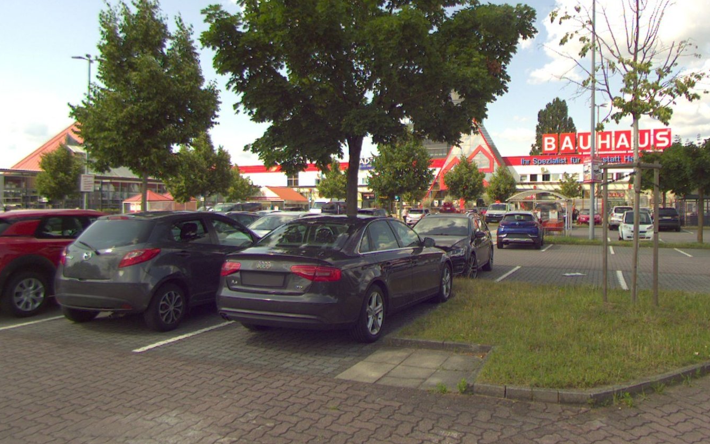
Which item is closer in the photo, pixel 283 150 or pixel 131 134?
pixel 283 150

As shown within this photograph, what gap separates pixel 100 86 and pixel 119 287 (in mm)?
7608

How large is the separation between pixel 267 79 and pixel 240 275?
441cm

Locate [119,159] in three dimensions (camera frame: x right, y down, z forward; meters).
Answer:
(-5.73, -1.48, 12.94)

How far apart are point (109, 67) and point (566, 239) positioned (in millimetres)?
20094

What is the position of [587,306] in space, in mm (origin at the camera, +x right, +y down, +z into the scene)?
(3051, 1072, 6705)

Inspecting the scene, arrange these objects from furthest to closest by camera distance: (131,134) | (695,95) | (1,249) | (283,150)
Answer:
1. (131,134)
2. (283,150)
3. (1,249)
4. (695,95)

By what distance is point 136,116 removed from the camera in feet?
40.0

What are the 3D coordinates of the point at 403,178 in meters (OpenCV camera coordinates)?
(2.56, -2.20, 27.38)

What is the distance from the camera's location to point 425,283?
9.42 m

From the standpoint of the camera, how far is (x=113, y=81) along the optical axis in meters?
12.5

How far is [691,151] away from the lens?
20841mm

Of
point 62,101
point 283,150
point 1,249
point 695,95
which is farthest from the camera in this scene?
point 62,101

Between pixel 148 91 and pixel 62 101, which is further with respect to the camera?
pixel 62 101

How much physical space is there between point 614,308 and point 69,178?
41.7 meters

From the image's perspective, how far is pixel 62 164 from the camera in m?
39.8

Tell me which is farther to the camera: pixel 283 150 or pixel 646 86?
pixel 283 150

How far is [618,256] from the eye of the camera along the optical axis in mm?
16461

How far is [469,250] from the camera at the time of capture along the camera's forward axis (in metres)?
11.3

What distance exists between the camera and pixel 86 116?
40.1ft

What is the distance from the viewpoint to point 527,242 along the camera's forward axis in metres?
23.5

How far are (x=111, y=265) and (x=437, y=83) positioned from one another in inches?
215

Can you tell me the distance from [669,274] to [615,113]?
6.58 meters
